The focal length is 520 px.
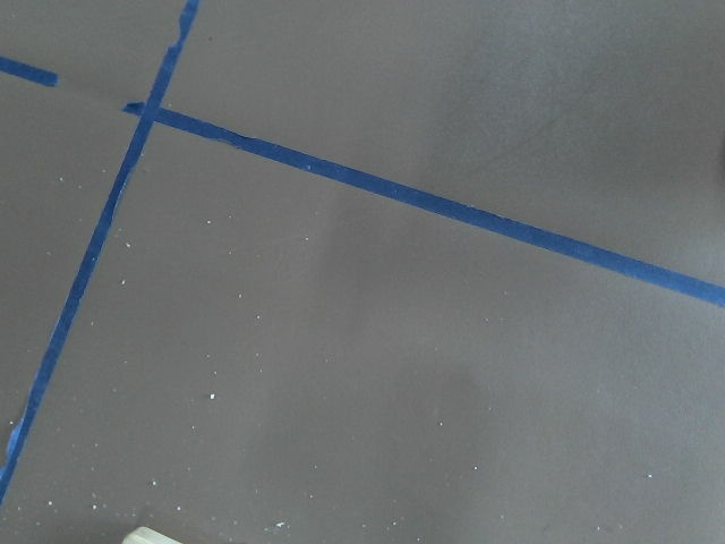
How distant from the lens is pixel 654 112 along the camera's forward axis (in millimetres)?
298

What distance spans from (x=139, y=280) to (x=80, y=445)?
10.7 cm

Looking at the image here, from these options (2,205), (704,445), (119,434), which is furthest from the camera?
(2,205)

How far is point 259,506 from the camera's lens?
11.91 inches

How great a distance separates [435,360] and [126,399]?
189 millimetres

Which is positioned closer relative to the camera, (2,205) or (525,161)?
(525,161)

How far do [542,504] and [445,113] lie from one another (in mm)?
228

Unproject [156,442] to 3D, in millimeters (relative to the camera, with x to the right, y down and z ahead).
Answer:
(-124, 103, 314)

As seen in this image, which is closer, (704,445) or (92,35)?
(704,445)

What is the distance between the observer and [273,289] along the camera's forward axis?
31.5 centimetres

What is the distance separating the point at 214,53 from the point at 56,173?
13.0 cm

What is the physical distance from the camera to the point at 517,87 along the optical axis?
12.16 inches

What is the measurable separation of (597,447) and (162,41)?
1.182ft

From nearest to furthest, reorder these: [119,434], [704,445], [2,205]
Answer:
[704,445], [119,434], [2,205]

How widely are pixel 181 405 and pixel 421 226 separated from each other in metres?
0.179

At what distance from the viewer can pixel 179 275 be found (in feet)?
1.060

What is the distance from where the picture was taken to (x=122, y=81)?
34.2cm

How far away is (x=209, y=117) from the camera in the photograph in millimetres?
331

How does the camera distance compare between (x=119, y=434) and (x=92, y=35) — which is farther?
(x=92, y=35)

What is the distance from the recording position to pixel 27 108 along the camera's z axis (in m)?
0.349

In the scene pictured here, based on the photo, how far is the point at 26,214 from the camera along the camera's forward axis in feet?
1.117

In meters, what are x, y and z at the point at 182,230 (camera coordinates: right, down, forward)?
(-0.113, -0.025, 0.326)

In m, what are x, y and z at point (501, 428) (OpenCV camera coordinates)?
(0.076, 0.088, 0.291)
